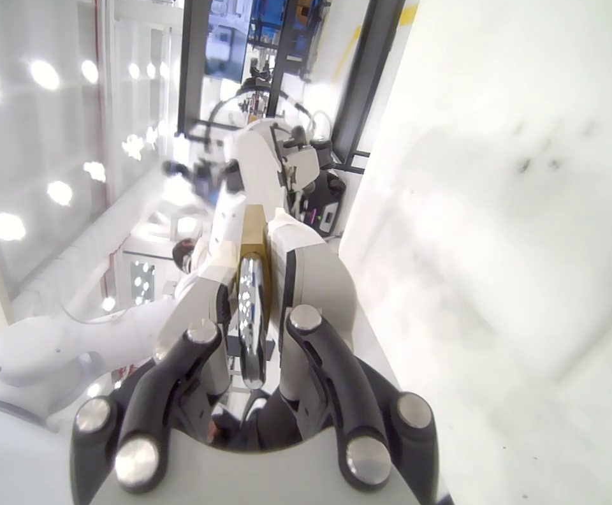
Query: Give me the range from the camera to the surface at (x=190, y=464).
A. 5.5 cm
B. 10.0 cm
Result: A.
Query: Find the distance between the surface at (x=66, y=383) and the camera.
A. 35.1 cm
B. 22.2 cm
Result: A.
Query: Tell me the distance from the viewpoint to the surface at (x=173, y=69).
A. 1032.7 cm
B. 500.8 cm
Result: B.
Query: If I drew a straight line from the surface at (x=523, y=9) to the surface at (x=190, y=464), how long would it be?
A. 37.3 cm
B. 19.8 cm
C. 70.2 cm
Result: A.
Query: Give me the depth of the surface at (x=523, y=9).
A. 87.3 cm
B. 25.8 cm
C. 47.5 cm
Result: B.
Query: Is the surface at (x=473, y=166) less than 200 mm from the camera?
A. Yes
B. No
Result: B.
